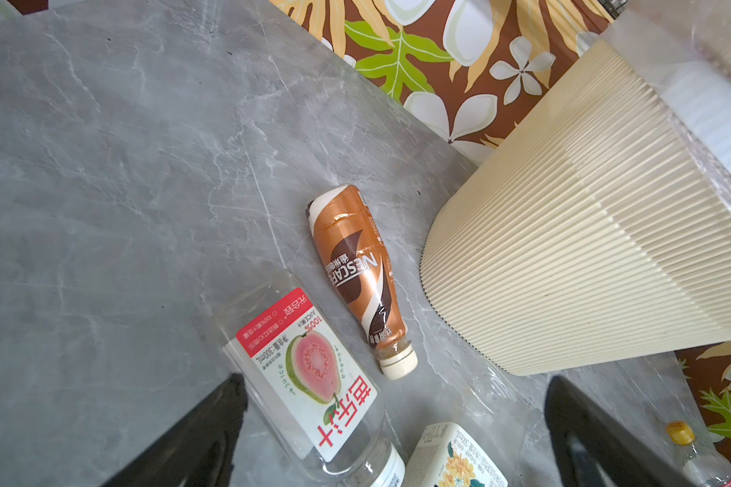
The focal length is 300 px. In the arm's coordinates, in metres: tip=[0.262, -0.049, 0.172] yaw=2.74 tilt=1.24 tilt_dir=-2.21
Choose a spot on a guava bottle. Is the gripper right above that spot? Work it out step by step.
Guava bottle: at (315, 395)
Where the gripper would land: (254, 446)
Offset right in the picture ~ 0.019 m
Offset up in the picture ~ 0.022 m
Picture right, in the arm's axes = (cos(yaw), sin(yaw)) = (cos(2.74), sin(2.74)) = (-0.920, 0.391)
Picture up, in the arm's axes = (-sin(yaw), cos(yaw)) = (-0.391, -0.920)
Move = offset right * picture right + offset up * picture up = 0.019 * (-0.920, 0.391) + 0.022 * (-0.391, -0.920) = (-0.026, -0.013) m
Goal = tip + move = (0.262, -0.049) + (-0.026, -0.013) = (0.236, -0.062) m
Distance to move = sqrt((-0.026)**2 + (-0.013)**2) = 0.029 m
Lined up (within 0.02 m)? 0.029 >= 0.02, so no
